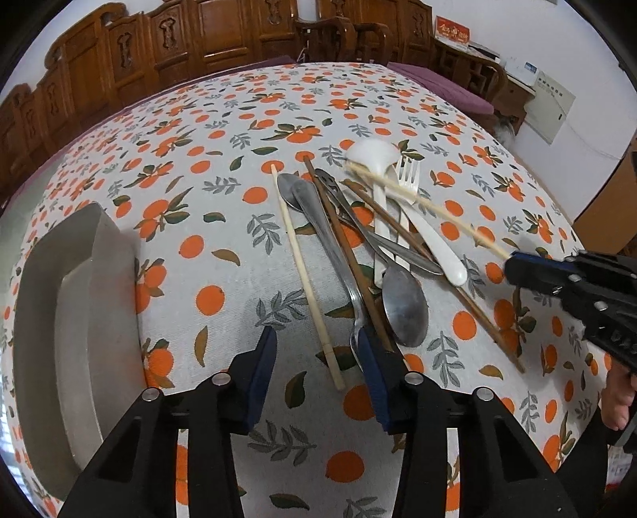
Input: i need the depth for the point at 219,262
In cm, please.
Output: 16.2 cm
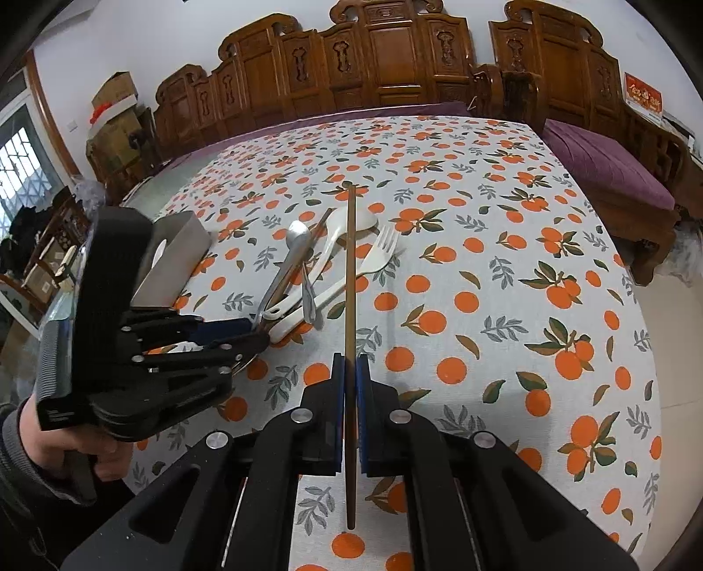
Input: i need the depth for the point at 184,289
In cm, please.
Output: 29.8 cm
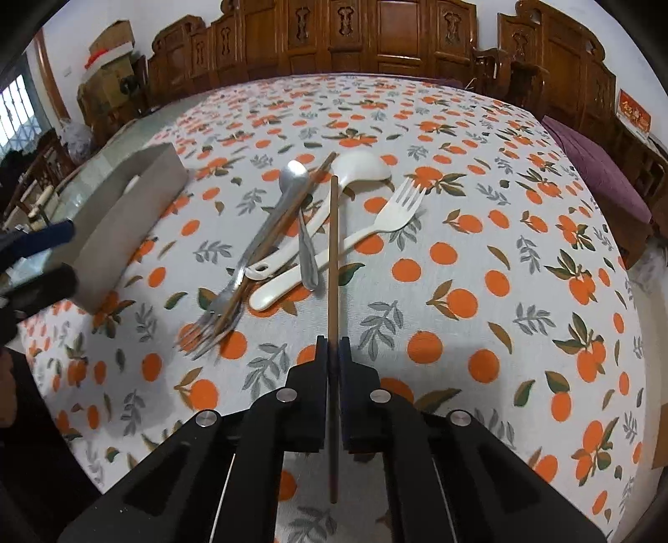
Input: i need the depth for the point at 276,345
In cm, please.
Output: 14.6 cm
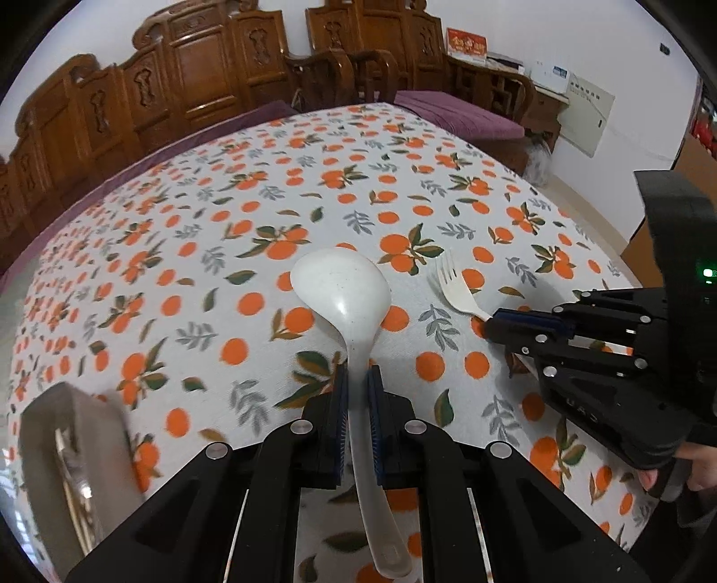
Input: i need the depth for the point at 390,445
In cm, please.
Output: 7.3 cm
